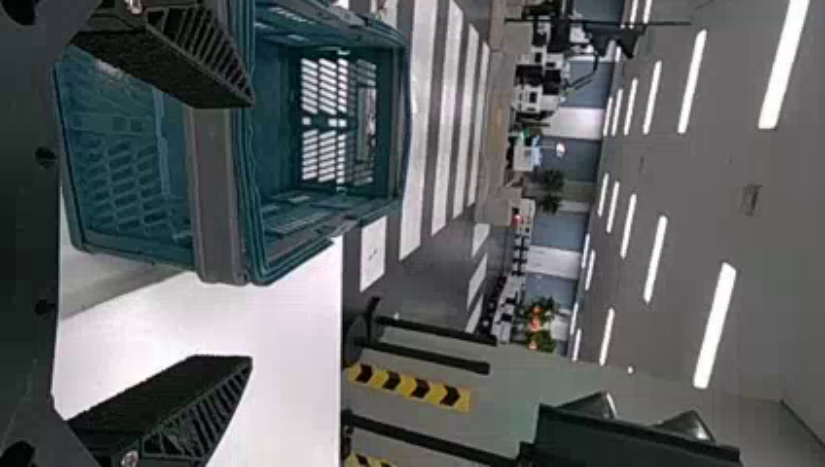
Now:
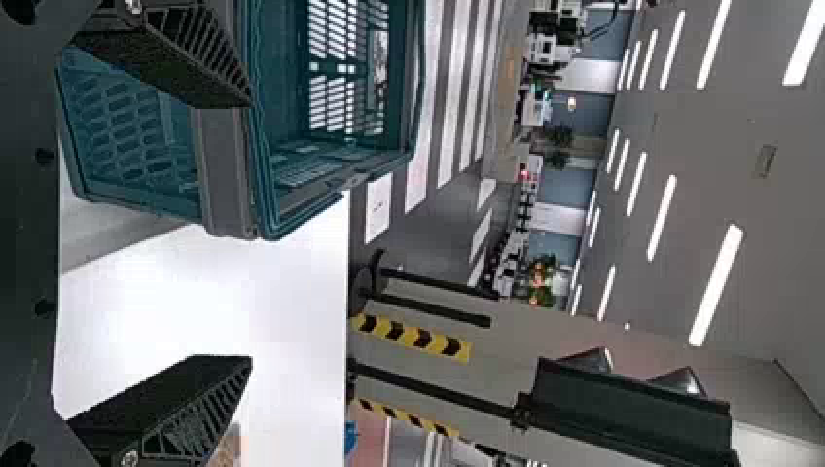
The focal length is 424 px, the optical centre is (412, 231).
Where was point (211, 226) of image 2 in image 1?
[203, 273]
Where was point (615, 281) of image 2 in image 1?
[614, 323]
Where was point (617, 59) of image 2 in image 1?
[601, 106]
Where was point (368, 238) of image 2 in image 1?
[363, 286]
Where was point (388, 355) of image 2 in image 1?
[385, 406]
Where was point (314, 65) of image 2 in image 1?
[306, 120]
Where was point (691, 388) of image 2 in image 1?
[699, 433]
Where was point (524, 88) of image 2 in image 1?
[513, 135]
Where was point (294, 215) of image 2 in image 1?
[284, 260]
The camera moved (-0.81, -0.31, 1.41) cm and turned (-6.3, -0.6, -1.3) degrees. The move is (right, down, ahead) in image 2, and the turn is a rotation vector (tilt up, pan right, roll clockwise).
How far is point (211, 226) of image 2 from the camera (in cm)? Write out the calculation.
In image 1: (203, 273)
Lens distortion: small
Corrected for the turn = (203, 273) rotated by (6.3, 0.6, 1.3) degrees = (209, 221)
Shift in y = 221 − 226 = -5 px, too small to triangulate
Depth ≈ 26.5 cm
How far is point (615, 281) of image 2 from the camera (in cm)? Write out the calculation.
In image 1: (614, 323)
Lens distortion: small
Corrected for the turn = (614, 323) rotated by (6.3, 0.6, 1.3) degrees = (614, 280)
Shift in x = 614 − 615 = -1 px, too small to triangulate
Depth ≈ 807.3 cm
